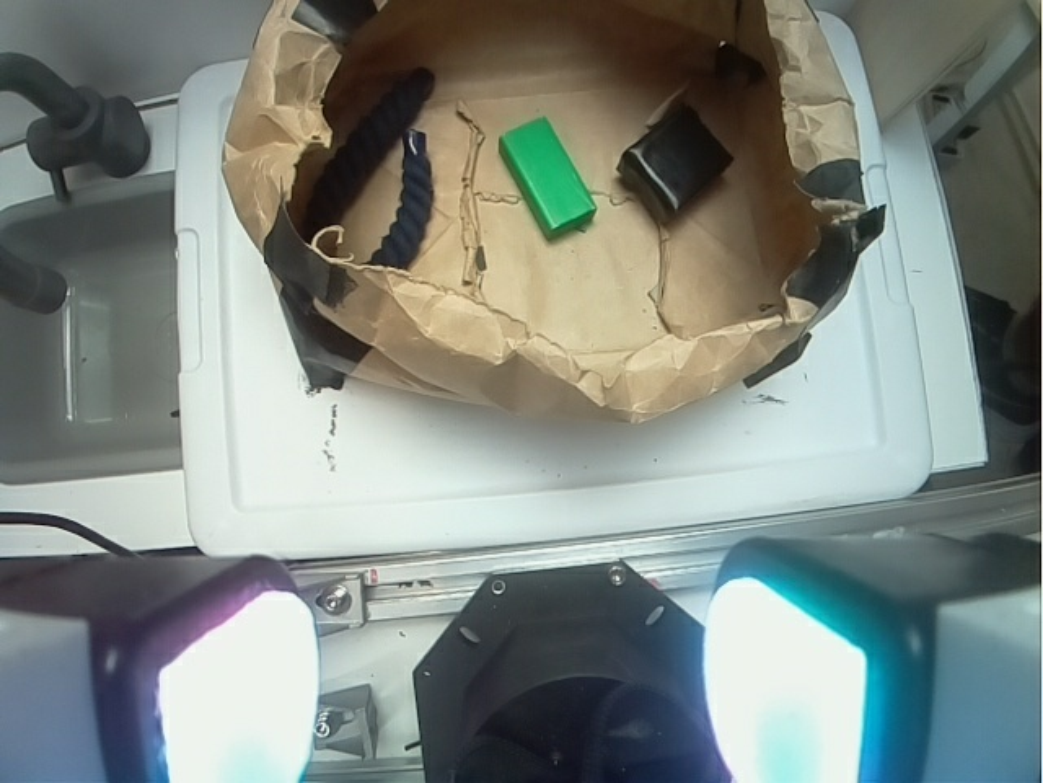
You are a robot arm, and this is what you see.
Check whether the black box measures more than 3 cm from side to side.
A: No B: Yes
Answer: B
